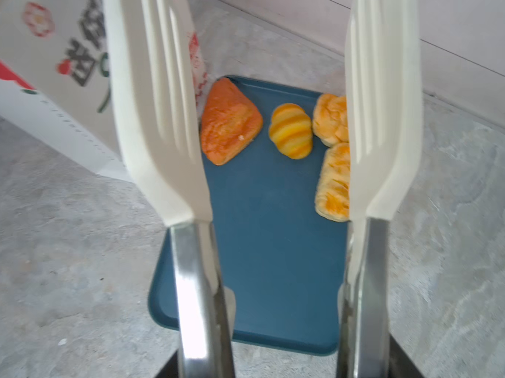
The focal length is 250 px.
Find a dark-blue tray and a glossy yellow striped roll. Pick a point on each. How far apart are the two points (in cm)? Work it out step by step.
Dark-blue tray: pixel (280, 247), depth: about 36.5 cm
Glossy yellow striped roll: pixel (290, 127), depth: about 37.6 cm
Gap across the image: about 16.6 cm
Depth gap = 37.6 - 36.5 = 1.1 cm
Distance = sqrt(gap across the image^2 + depth gap^2) = sqrt(16.6^2 + 1.1^2) = 16.6 cm
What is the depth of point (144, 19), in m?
0.06
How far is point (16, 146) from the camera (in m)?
0.39
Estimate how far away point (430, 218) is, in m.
0.41
